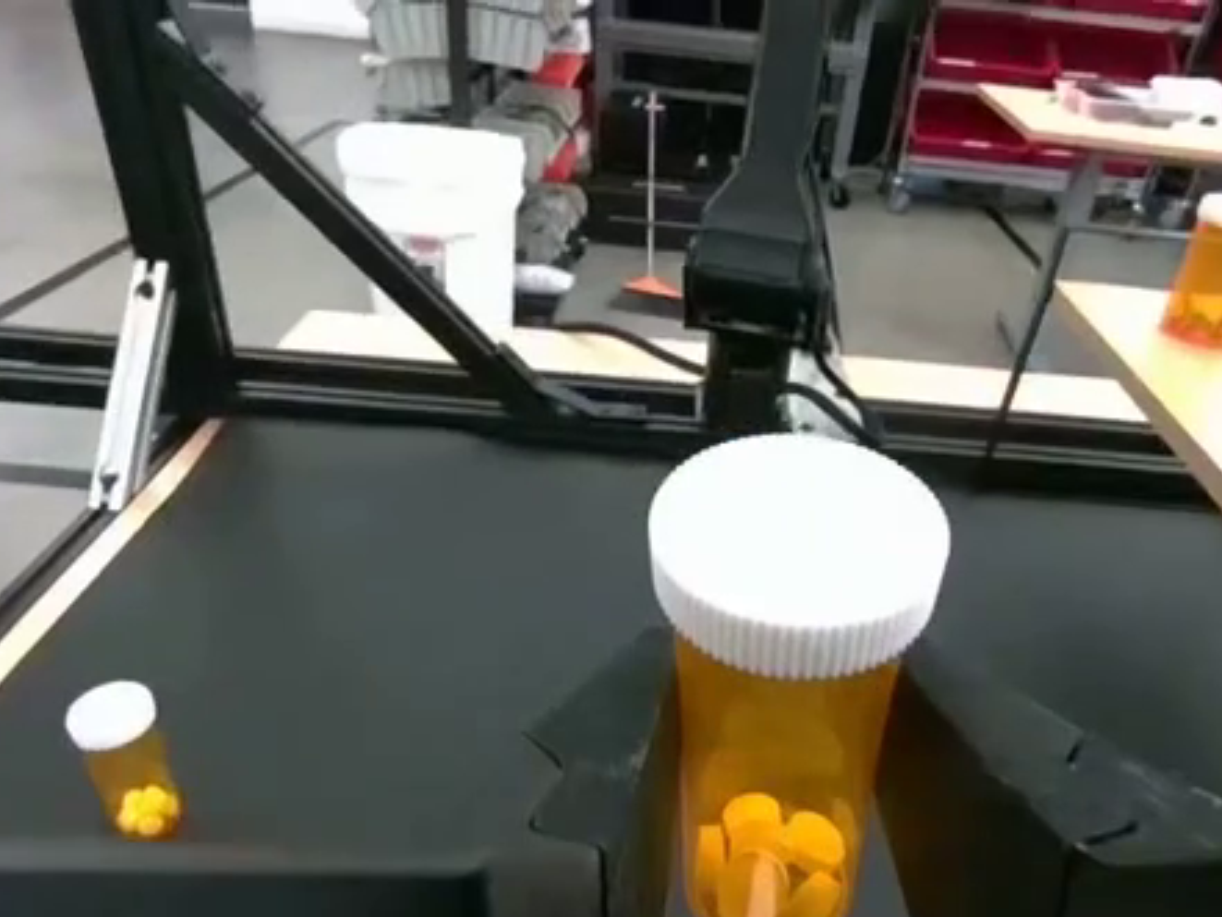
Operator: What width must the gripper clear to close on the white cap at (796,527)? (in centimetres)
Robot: 2.6 centimeters
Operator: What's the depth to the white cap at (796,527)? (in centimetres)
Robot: 8.2 centimeters
